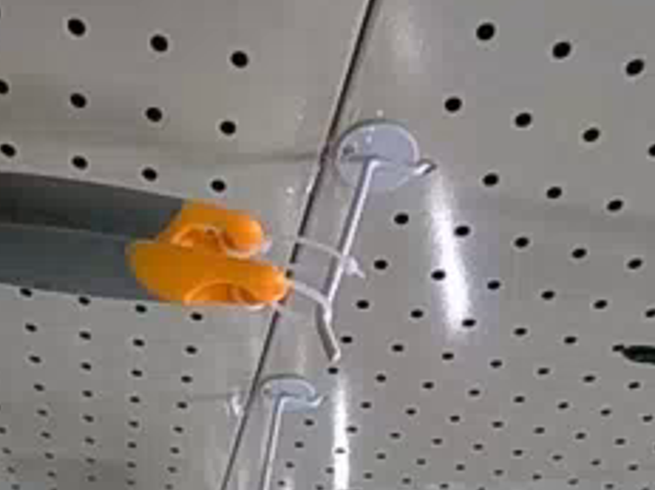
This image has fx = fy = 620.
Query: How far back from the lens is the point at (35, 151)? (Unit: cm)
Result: around 24.6 cm
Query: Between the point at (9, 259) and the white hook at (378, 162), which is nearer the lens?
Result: the point at (9, 259)
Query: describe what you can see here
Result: a pale perforated board fills the view, with a dark seam running down it and a couple of light metal hooks mounted along the seam. something grey with orange ends reaches in from the left, with a thin whitish loop near the upper hook. a small dark object also pokes in at the right edge.
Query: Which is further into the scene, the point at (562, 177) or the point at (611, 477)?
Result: the point at (611, 477)
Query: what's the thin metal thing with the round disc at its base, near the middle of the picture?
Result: a pegboard hook
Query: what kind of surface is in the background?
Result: it's a pale grey or white pegboard-style panel covered in rows of small dark holes.
